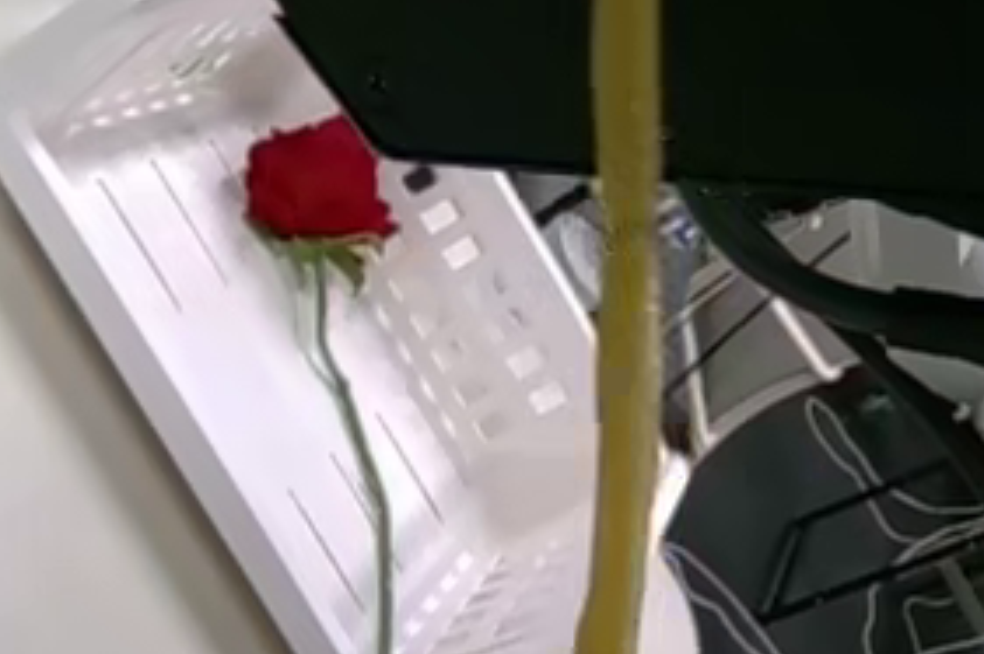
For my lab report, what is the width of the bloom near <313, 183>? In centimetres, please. 7
